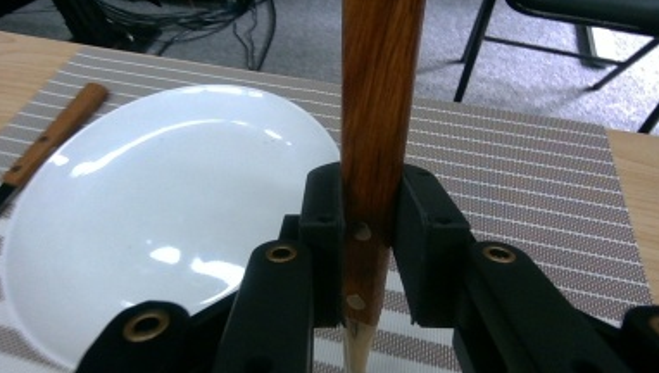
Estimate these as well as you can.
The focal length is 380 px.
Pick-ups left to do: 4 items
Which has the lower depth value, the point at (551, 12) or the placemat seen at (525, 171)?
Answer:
placemat seen at (525, 171)
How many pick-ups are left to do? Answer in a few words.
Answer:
4 items
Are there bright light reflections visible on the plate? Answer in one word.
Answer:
Yes
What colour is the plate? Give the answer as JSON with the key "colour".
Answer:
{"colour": "white"}
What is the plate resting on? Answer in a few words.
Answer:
A striped placemat on a table
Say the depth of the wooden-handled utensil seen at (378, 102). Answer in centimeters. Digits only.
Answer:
8
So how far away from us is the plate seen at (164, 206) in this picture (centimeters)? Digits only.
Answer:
24
